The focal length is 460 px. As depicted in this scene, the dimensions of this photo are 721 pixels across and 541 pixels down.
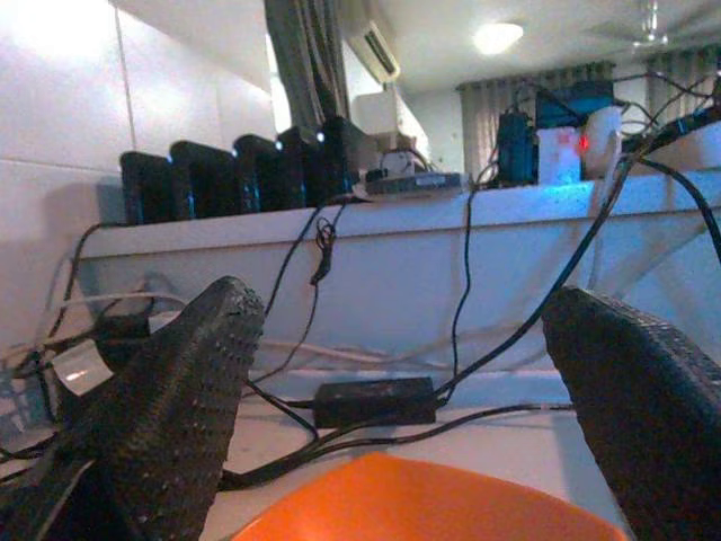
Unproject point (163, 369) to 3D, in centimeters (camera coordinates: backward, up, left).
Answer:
(-6.6, -1.4, 2.9)

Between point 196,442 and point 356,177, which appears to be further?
point 356,177

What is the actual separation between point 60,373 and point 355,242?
335 millimetres

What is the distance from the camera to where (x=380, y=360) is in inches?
20.80

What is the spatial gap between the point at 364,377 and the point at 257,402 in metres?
0.139

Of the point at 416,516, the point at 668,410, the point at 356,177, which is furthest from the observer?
the point at 356,177

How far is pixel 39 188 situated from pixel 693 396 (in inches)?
28.38

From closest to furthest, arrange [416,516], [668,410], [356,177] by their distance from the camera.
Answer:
[668,410], [416,516], [356,177]

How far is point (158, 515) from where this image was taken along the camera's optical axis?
0.061 meters

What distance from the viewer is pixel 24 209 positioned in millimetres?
570

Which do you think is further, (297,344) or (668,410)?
(297,344)

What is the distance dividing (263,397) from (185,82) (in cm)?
67.5

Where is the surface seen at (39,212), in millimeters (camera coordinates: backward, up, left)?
(-589, 83, 424)

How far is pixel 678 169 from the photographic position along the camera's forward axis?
0.424m

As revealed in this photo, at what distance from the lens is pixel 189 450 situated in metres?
0.068

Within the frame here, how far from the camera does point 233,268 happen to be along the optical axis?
1.891 ft

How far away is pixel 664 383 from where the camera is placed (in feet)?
0.204

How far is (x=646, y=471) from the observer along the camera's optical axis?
0.067 meters

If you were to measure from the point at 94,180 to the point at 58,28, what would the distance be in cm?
21.2

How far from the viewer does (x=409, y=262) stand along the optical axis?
507 mm

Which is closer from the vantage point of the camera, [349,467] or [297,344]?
[349,467]

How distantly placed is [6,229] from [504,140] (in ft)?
1.980

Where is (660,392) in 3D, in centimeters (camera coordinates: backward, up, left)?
(-6.3, -1.6, -4.1)
